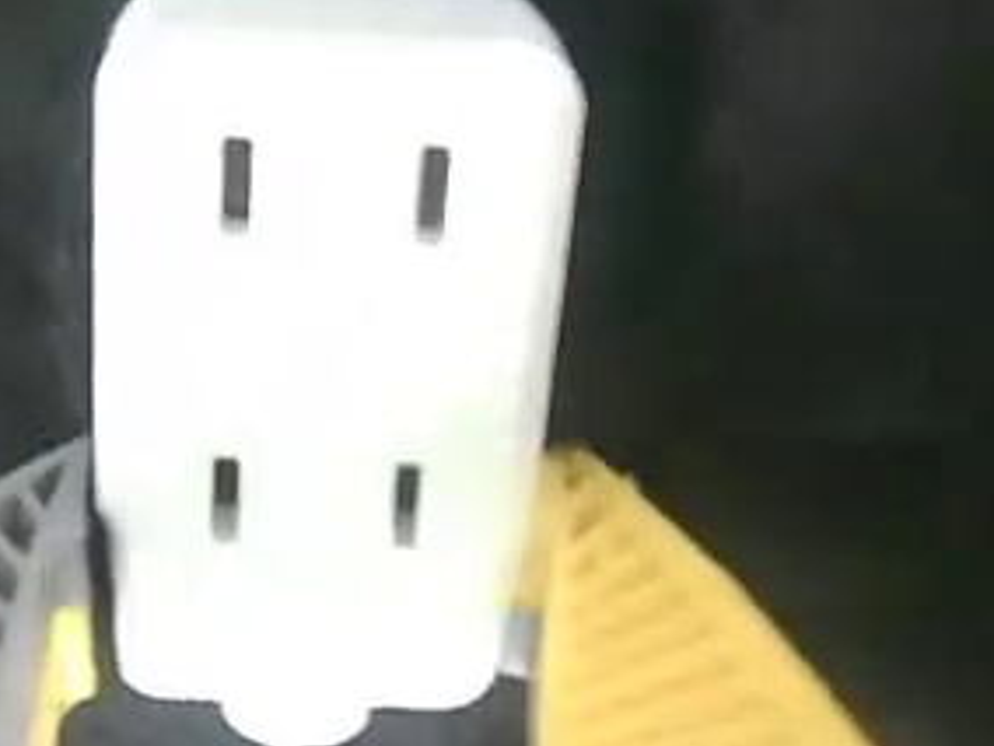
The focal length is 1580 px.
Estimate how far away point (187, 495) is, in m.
0.13
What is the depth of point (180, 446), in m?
0.13
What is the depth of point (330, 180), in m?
0.12
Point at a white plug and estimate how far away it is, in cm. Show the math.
Pixel: (334, 166)
Opposite edges: (96, 352), (550, 376)
Size in the image = sqrt((550 - 96)**2 + (376 - 352)**2) = 455 px
Actual size ~ 3.6 cm
Distance = focal length * actual size / size in the image = 1580 * 3.6 / 455 = 12.5 cm
